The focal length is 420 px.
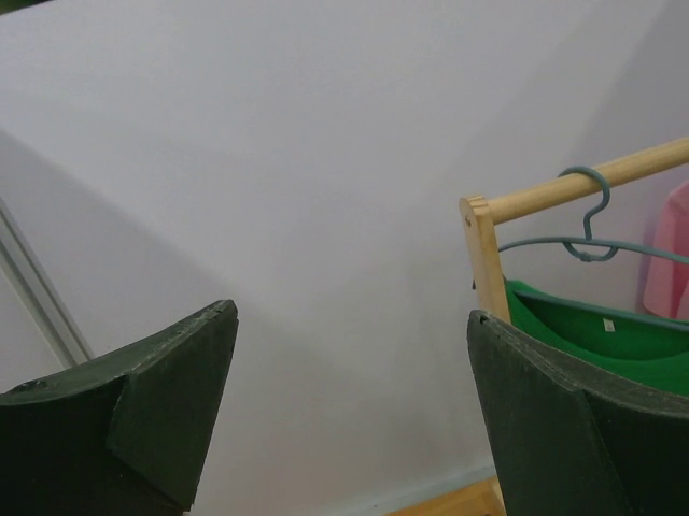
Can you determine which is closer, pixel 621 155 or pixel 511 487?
pixel 511 487

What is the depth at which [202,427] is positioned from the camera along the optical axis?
120 millimetres

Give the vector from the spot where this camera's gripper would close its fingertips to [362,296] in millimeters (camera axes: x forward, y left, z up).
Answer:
(531, -19, -37)

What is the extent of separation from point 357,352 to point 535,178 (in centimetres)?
40.1

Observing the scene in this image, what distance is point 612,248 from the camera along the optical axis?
1.492ft

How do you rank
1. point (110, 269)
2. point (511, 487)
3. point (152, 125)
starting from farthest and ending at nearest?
point (110, 269) → point (152, 125) → point (511, 487)

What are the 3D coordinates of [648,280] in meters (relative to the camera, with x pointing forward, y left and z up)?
(0.718, -0.514, -0.031)

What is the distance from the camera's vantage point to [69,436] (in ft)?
0.209

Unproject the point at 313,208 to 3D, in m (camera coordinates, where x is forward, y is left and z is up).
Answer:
(0.626, 0.055, 0.080)

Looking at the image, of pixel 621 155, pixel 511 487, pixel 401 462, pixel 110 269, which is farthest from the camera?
pixel 401 462

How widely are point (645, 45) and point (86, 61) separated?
2.567 feet

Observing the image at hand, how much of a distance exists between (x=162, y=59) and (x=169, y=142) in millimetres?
104

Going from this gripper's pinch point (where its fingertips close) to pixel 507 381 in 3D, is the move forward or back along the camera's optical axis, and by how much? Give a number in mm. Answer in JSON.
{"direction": "back", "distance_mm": 39}

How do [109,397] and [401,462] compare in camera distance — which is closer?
[109,397]

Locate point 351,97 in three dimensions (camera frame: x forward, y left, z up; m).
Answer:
(0.586, 0.000, 0.230)

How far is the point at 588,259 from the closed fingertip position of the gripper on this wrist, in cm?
41.7

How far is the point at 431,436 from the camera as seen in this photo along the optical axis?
2.581 feet

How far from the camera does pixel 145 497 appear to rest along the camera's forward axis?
88 millimetres

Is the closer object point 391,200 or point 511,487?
point 511,487

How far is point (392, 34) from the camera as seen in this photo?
0.569 m

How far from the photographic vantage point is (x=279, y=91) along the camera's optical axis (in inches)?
22.47

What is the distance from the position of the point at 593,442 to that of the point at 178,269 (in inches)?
24.87

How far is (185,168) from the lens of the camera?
1.915ft

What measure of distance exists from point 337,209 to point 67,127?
1.237 feet

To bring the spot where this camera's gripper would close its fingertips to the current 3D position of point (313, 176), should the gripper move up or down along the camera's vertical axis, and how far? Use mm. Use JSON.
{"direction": "up", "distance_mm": 142}

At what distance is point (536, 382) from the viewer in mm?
93

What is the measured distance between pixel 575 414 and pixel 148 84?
2.030 ft
